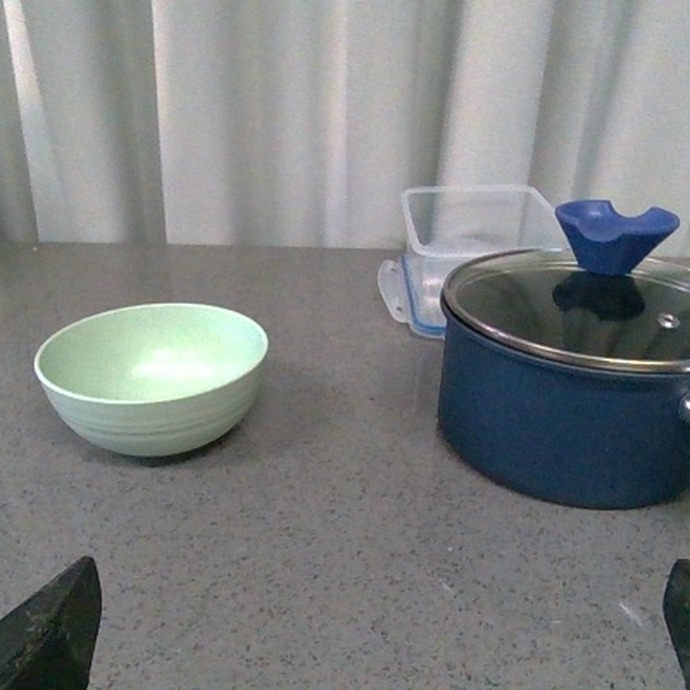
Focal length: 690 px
Say whether the dark navy pot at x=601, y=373 is less than 4.9 inches from the pincer tips. (yes/no) No
